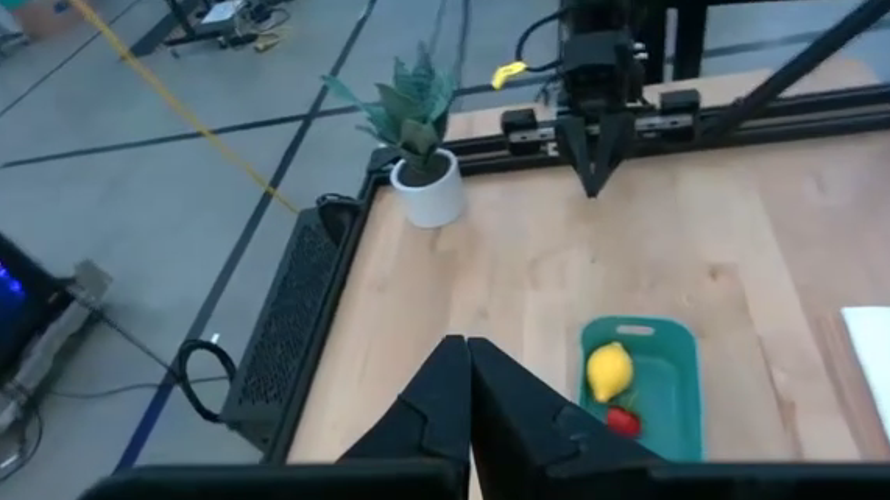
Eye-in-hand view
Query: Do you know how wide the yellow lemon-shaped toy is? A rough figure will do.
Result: Best guess: 4 centimetres.
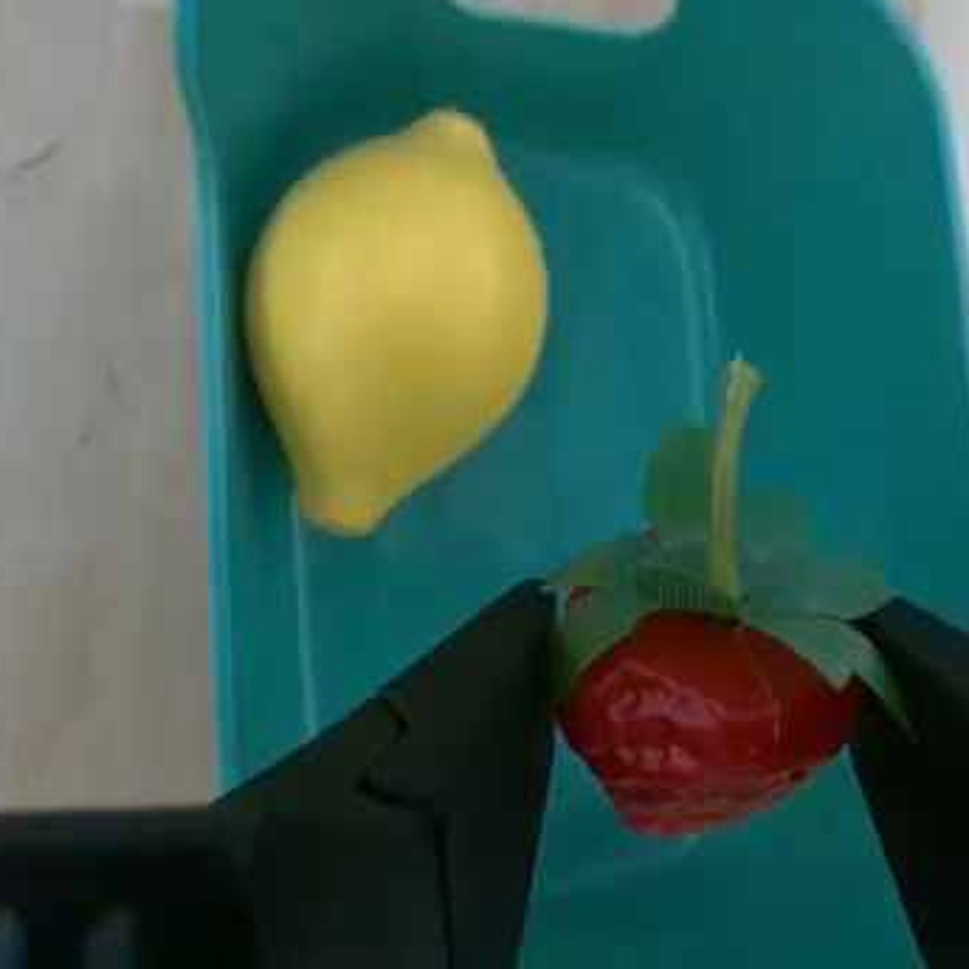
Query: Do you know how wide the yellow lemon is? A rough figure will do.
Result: Best guess: 4 centimetres.
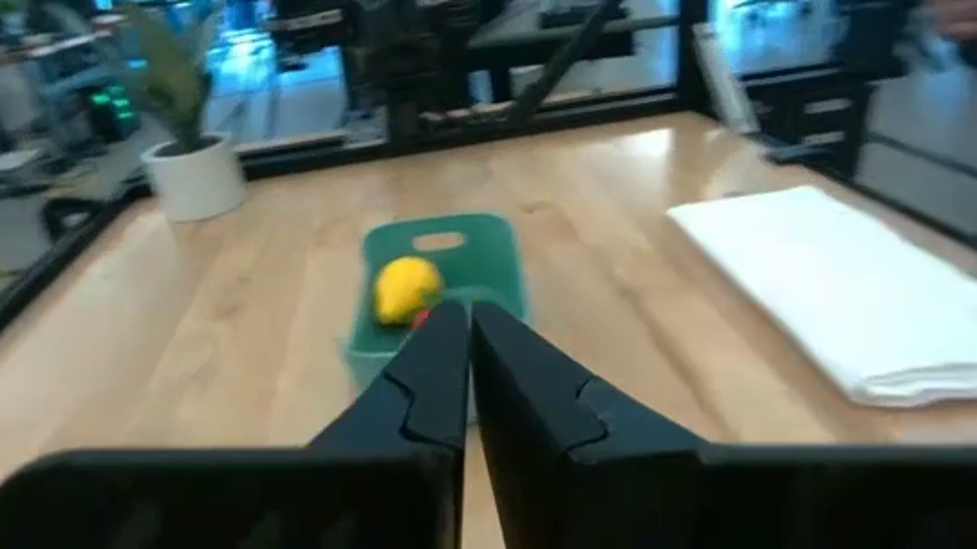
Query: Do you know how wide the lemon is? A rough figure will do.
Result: Best guess: 5 centimetres.
